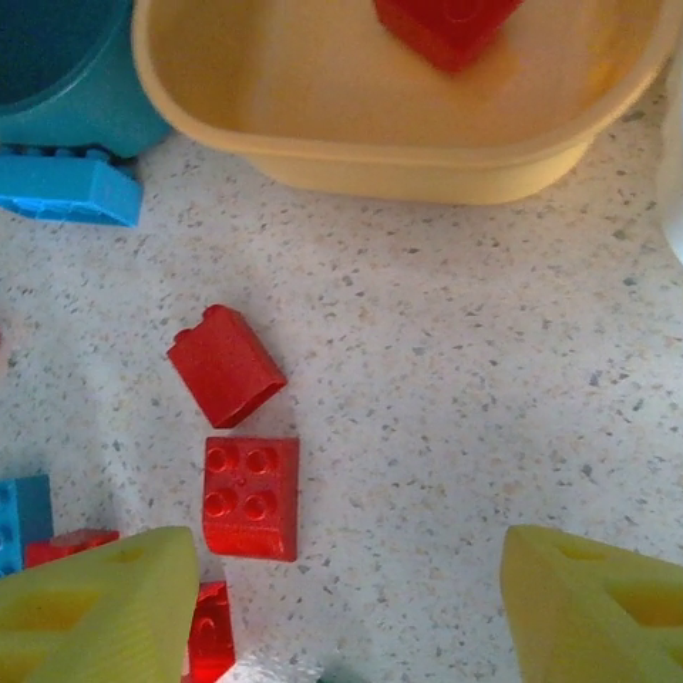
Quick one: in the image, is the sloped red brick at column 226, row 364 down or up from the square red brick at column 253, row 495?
Up.
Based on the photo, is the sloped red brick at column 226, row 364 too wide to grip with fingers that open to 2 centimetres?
Yep.
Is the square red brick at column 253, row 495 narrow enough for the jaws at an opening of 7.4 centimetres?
Yep.
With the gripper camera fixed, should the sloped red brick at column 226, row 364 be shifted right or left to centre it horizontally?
Right.
